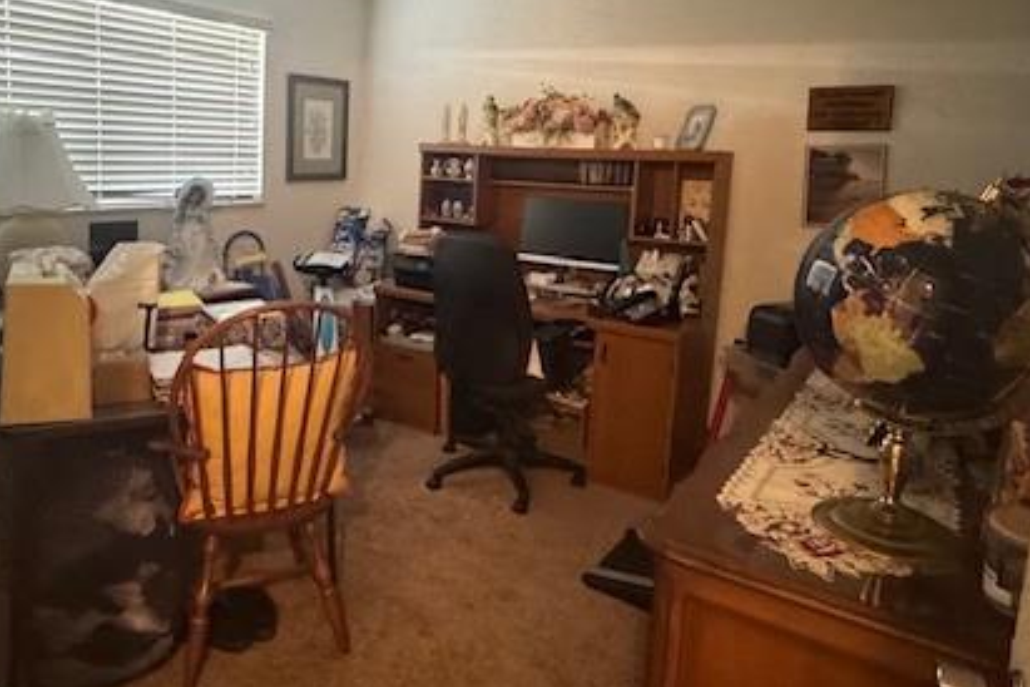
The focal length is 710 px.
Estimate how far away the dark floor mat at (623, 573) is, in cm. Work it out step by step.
Edge pixels: (630, 527), (630, 606)
True span ~ 25.3 cm
Apparent span = 606 - 527 = 79 px
Depth = focal length * true span / apparent span = 710 * 25.3 / 79 = 227.4 cm
